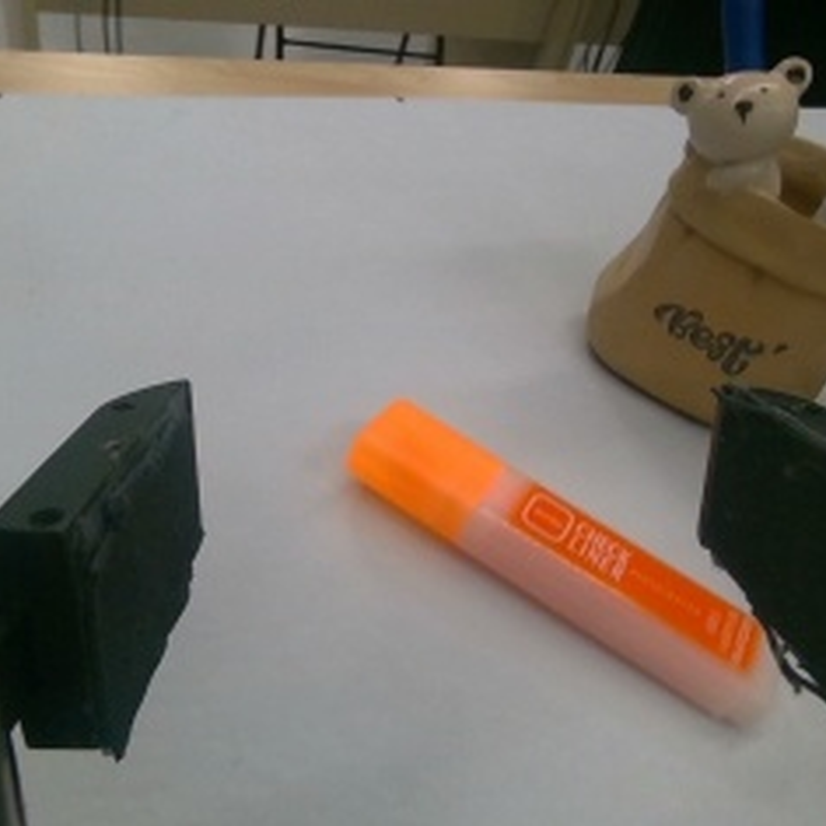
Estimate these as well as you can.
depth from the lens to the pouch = 223 mm
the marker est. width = 25 mm
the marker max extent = 114 mm
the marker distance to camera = 183 mm
